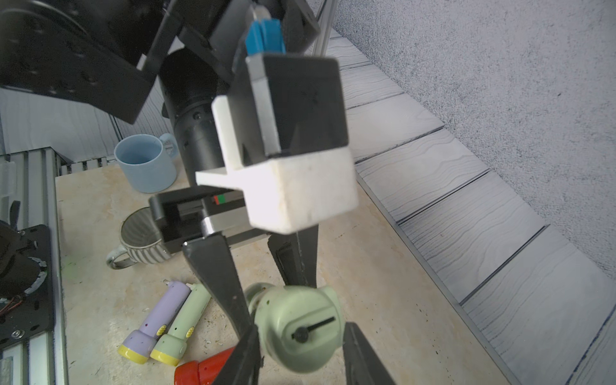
three-part fingertip move to the red flashlight at (195, 368): 6.9 inches to the left, 11.1 inches down and 5.3 inches forward
three-part fingertip move to the lilac plastic flashlight at (135, 348): 10.5 inches to the left, 9.8 inches down and 5.6 inches forward
